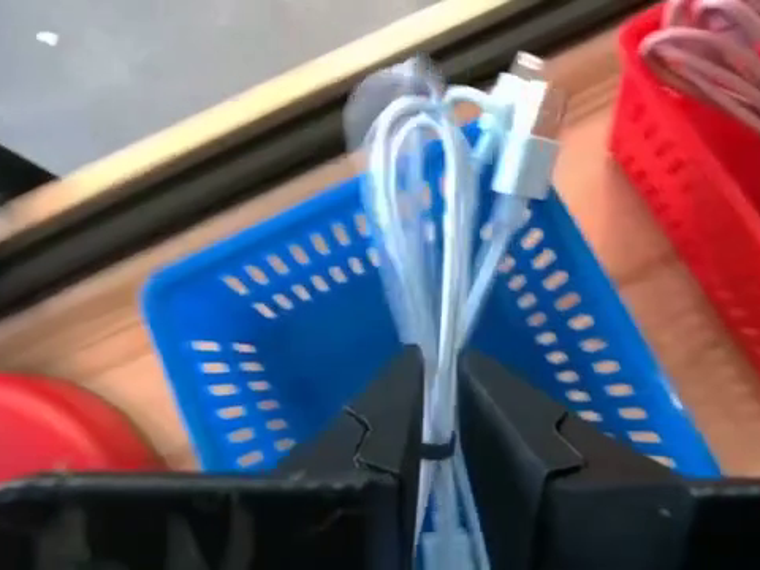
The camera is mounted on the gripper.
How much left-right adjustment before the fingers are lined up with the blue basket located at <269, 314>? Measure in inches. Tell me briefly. For the blue basket located at <269, 314>: 2.0 inches left.
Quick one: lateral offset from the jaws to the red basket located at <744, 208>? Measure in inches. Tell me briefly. 3.2 inches right, approximately.
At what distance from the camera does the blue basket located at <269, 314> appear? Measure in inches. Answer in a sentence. It's 6.7 inches away.
